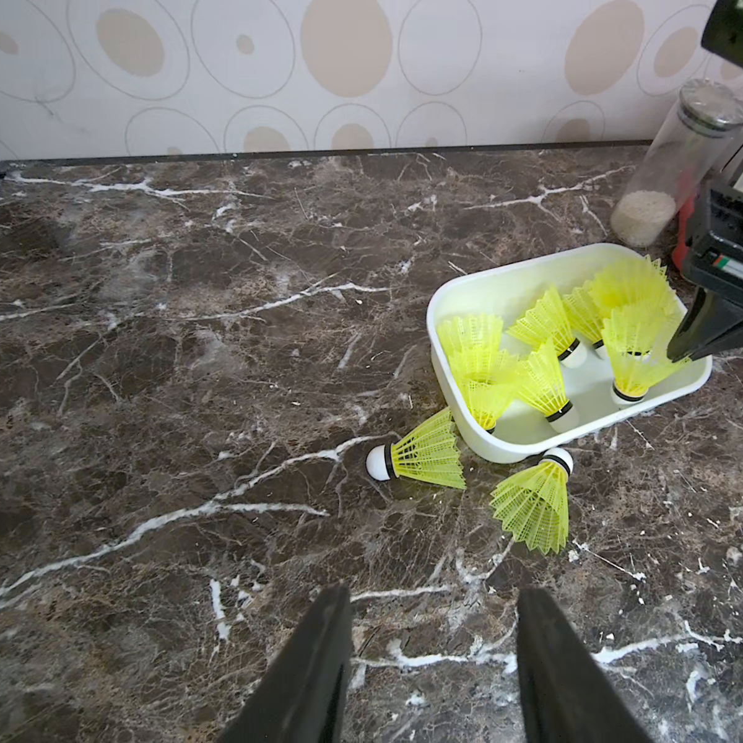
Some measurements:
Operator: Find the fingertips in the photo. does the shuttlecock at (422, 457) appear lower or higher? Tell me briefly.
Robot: In the photo, the shuttlecock at (422, 457) appears higher than the fingertips.
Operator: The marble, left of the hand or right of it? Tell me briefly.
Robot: Left, no doubt.
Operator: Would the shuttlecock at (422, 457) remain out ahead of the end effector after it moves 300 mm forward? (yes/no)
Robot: No.
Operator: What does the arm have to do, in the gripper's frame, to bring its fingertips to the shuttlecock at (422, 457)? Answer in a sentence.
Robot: Move the gripper 7 mm left, 114 mm down and 198 mm forward.
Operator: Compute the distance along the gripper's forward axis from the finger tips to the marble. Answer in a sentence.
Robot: The marble is 289 mm ahead.
